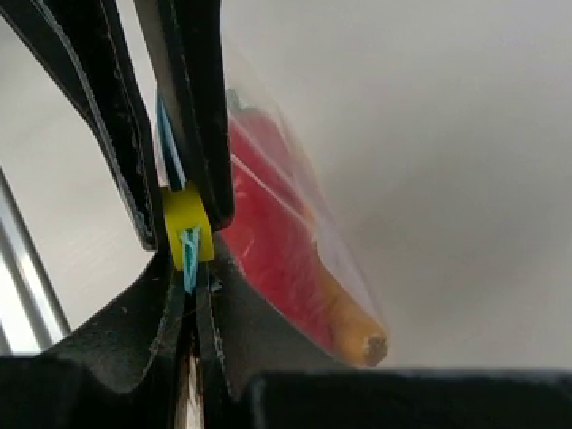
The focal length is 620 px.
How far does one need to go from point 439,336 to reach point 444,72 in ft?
0.54

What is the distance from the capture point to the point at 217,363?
7.5 centimetres

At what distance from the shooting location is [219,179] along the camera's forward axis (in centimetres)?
11.7

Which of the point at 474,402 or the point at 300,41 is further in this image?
the point at 300,41

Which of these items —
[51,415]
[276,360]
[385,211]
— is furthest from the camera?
[385,211]

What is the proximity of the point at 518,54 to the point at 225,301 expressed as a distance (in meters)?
0.35

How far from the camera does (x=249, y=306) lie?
0.10m

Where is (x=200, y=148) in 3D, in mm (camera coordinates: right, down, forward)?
(-16, -12, 112)

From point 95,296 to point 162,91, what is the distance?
317 millimetres

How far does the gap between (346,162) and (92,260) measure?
18.3cm

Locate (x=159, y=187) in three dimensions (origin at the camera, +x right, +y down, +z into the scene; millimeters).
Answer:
(-24, -5, 114)

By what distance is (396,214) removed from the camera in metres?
0.39

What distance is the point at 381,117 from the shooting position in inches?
15.89

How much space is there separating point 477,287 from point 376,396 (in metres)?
0.35

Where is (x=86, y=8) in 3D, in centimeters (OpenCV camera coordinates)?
(-3.2, -3.3, 9.3)

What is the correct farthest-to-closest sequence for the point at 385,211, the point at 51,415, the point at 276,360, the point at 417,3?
the point at 417,3
the point at 385,211
the point at 276,360
the point at 51,415

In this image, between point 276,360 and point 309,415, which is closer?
point 309,415

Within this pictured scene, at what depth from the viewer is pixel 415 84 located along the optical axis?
0.40m

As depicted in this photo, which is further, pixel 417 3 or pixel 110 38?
pixel 417 3

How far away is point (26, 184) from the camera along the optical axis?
0.44 metres

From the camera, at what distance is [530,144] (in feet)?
1.25

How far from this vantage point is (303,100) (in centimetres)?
41.7
